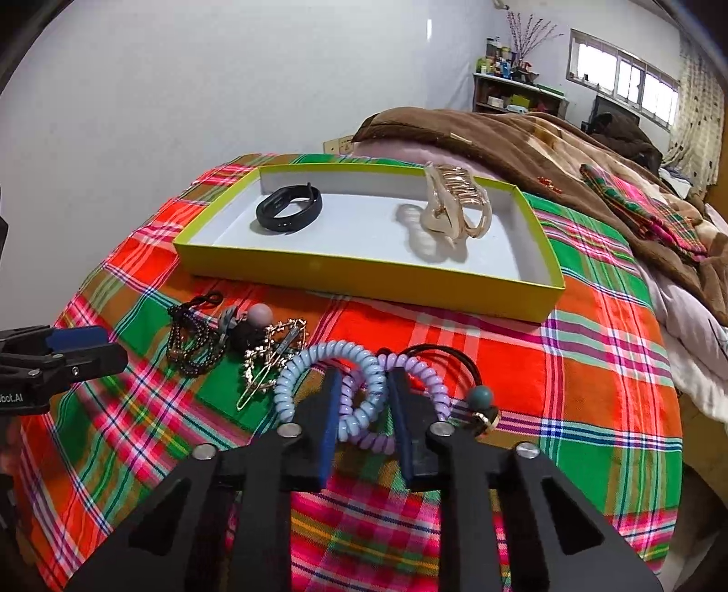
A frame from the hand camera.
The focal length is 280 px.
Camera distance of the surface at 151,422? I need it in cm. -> 11.8 cm.
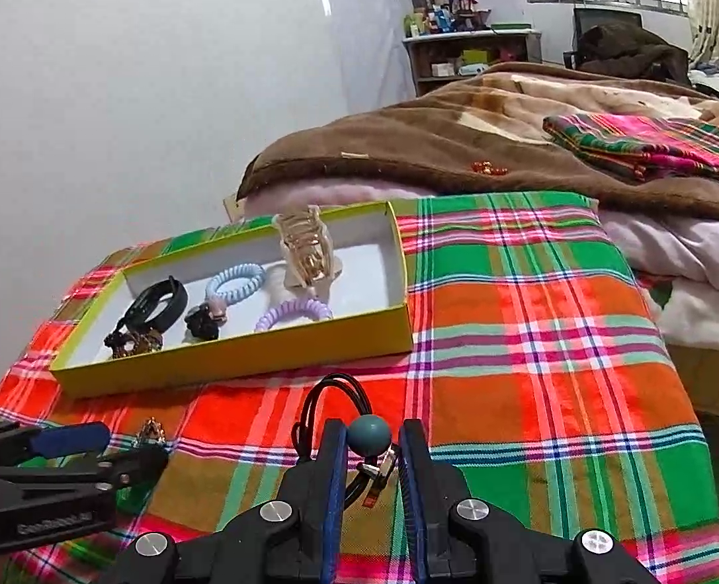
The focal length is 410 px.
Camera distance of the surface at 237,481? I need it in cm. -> 18.1 cm.
